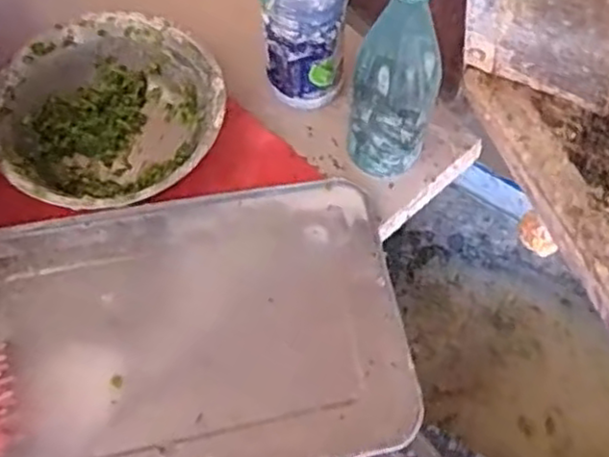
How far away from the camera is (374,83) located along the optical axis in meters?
0.534

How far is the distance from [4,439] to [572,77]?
0.489 meters

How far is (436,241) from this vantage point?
89.6 centimetres

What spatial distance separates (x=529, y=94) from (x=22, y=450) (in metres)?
0.470

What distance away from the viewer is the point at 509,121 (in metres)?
0.559

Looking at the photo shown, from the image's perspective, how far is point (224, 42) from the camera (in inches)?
37.25

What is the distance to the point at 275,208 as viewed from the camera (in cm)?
62.2

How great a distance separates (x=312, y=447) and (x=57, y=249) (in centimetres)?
26.9

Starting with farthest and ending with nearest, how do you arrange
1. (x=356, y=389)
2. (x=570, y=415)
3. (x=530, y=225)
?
(x=570, y=415), (x=530, y=225), (x=356, y=389)

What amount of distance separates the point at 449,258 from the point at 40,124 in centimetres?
50.5

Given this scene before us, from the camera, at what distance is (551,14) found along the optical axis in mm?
470

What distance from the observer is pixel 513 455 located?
80.6 cm

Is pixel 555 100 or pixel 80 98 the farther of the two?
pixel 80 98

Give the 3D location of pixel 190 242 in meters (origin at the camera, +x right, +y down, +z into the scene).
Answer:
(-0.096, 0.010, 0.615)

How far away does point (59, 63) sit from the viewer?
0.632m

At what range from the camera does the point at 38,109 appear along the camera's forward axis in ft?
2.071

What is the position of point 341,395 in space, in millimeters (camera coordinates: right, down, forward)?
(28, 122, 542)

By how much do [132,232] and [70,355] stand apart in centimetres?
10.7

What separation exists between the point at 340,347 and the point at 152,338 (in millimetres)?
150

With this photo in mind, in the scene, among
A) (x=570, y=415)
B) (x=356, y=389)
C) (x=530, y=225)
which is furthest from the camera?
(x=570, y=415)

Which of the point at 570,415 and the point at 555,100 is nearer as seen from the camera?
the point at 555,100

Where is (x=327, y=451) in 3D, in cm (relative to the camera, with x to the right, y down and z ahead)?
(1.7, 15.4, 51.7)

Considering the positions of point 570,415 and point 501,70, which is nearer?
point 501,70
